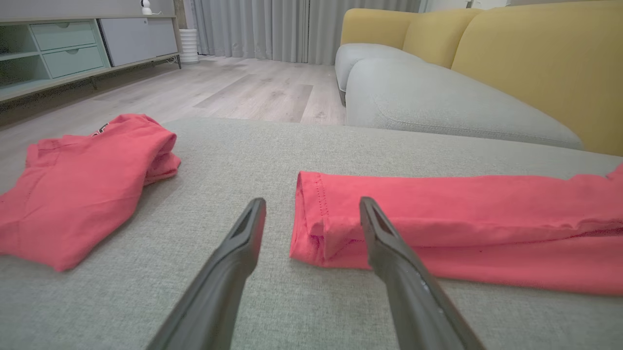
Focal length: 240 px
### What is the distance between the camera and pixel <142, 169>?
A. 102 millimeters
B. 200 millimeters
B. 200 millimeters

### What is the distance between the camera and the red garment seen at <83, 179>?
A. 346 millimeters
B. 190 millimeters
B. 190 millimeters

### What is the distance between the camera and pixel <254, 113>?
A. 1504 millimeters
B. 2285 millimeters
A. 1504 millimeters

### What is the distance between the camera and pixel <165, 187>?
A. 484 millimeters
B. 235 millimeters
B. 235 millimeters

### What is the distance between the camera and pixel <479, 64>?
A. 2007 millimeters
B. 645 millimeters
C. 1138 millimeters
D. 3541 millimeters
C. 1138 millimeters

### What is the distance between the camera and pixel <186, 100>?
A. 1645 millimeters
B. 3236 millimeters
A. 1645 millimeters

